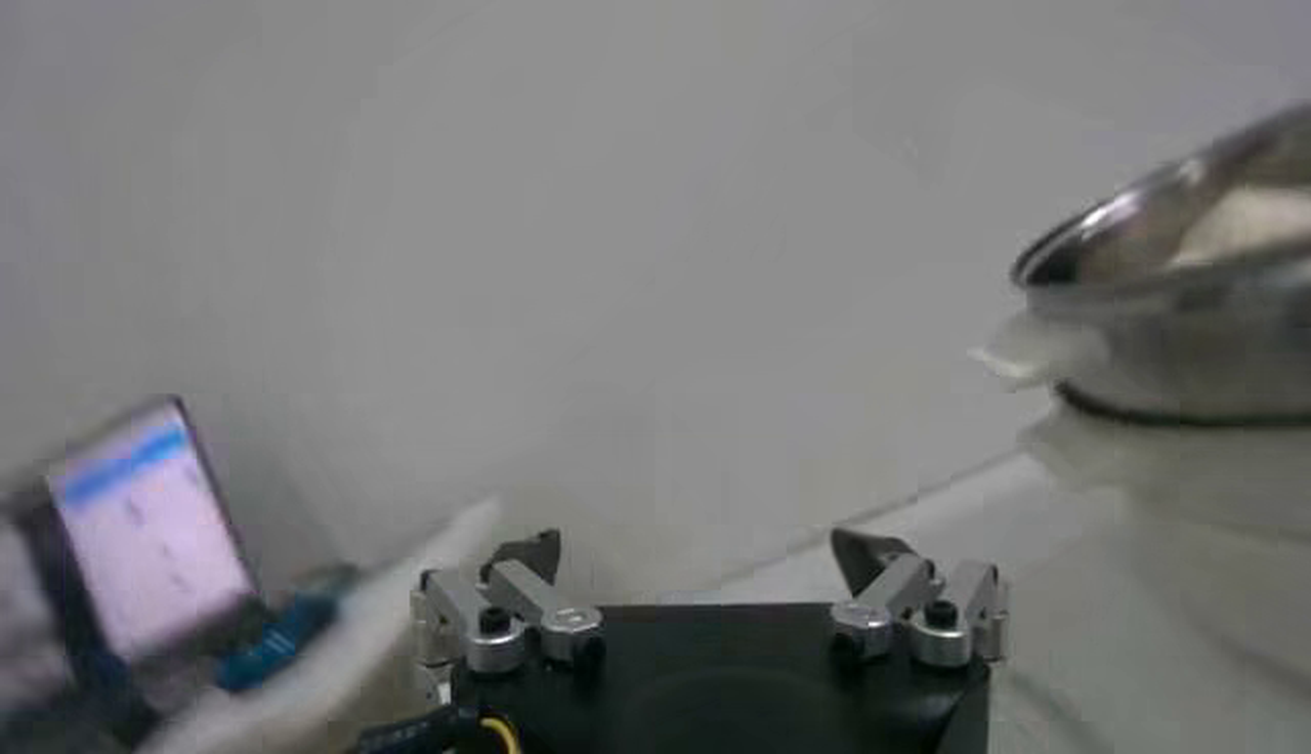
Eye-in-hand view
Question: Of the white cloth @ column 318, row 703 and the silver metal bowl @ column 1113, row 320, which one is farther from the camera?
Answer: the white cloth

